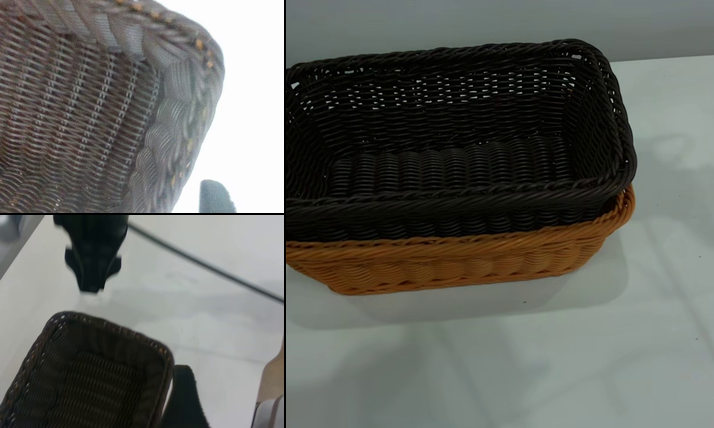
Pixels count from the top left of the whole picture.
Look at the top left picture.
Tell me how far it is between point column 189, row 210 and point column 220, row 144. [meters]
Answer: 0.076
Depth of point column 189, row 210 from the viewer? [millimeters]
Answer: 355
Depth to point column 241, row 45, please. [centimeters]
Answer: 33.9
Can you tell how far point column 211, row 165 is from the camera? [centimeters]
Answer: 34.9
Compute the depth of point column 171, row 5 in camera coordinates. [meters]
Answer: 0.343
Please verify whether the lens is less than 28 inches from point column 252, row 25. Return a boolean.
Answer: True
